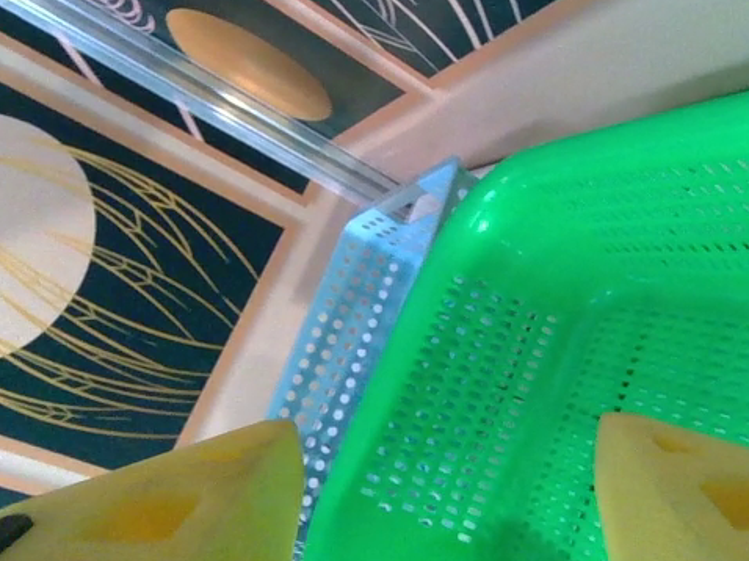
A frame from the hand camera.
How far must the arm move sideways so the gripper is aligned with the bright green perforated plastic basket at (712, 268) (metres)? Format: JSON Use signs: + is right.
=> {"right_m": 0.126}
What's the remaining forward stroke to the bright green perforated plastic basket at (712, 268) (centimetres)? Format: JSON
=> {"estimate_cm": 17.7}
